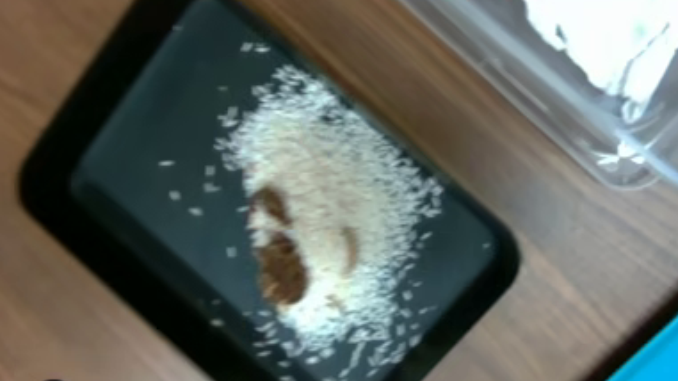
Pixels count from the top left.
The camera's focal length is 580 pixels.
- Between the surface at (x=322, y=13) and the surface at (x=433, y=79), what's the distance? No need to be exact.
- approximately 79 mm
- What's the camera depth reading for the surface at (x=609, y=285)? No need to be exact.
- approximately 334 mm
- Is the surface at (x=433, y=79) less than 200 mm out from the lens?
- no
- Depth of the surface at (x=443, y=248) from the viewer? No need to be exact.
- approximately 349 mm
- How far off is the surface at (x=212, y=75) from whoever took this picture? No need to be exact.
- approximately 371 mm
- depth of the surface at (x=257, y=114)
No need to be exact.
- approximately 367 mm
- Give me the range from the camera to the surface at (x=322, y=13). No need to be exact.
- approximately 356 mm
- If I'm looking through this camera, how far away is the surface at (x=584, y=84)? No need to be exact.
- approximately 321 mm
